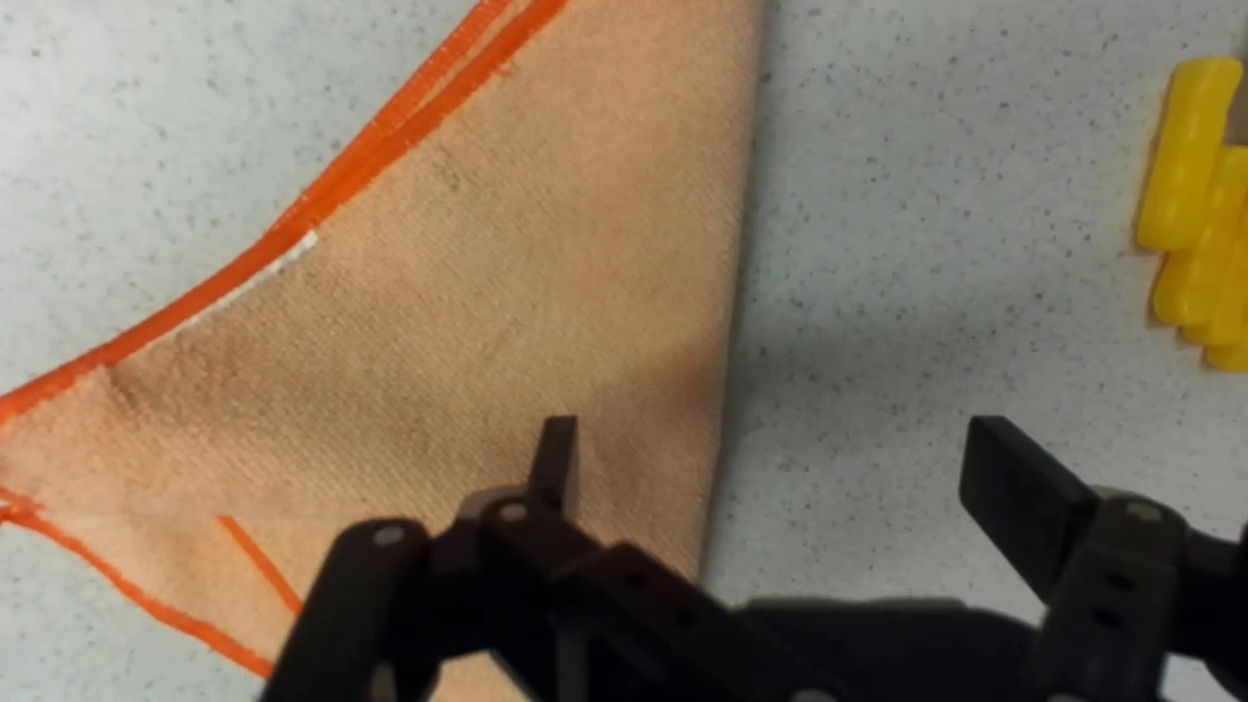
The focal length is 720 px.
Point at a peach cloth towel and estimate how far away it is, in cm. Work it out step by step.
Pixel: (585, 243)
Endpoints: (117, 337), (729, 337)
Size in the image = 729 - 117 = 612 px
Physical size ≈ 16.6 cm
Depth = focal length * physical size / size in the image = 720 * 16.6 / 612 = 19.5 cm
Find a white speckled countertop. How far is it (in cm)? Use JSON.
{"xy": [878, 196], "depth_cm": 20.2}
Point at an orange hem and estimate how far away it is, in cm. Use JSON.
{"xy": [282, 231], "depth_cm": 18.4}
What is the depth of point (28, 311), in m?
0.184
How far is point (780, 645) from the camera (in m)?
0.078
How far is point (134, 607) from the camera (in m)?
0.216
